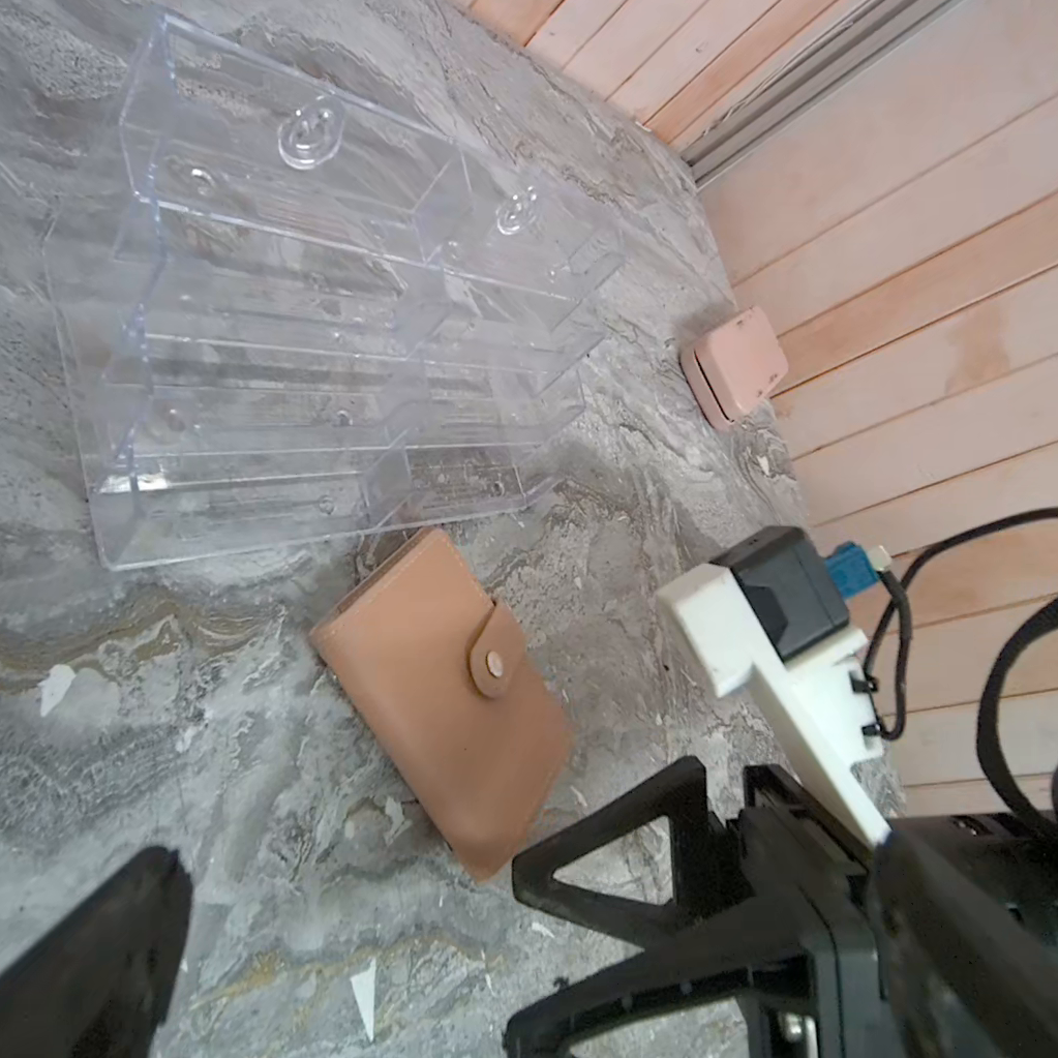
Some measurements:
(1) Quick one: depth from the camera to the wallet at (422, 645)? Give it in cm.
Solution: 26.0 centimetres
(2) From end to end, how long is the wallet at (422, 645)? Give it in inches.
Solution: 4.2 inches
